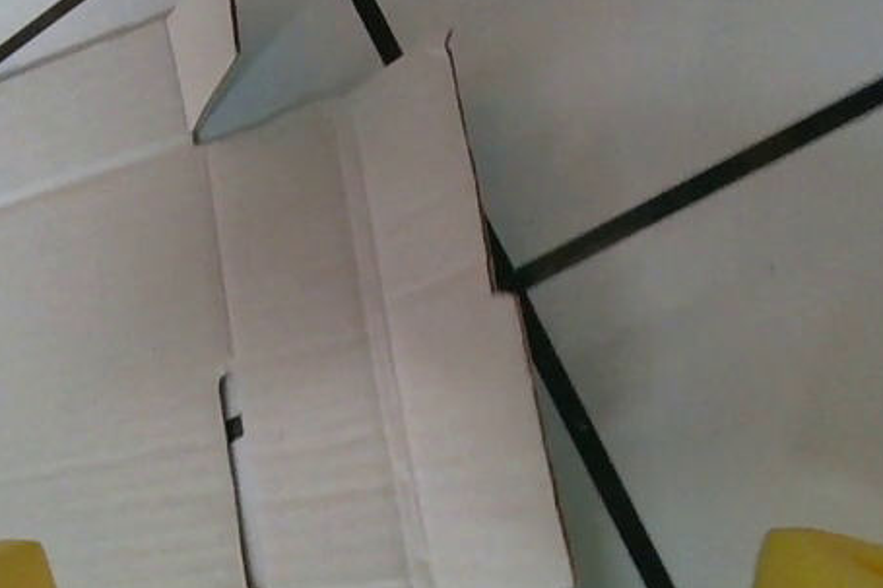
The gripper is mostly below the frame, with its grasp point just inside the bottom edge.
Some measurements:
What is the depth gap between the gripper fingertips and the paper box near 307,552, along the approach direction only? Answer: It's 3.0 centimeters.
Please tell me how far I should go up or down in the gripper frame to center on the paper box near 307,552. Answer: Go 2.6 centimeters down.
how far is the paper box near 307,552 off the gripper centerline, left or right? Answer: About 1.5 centimeters left.
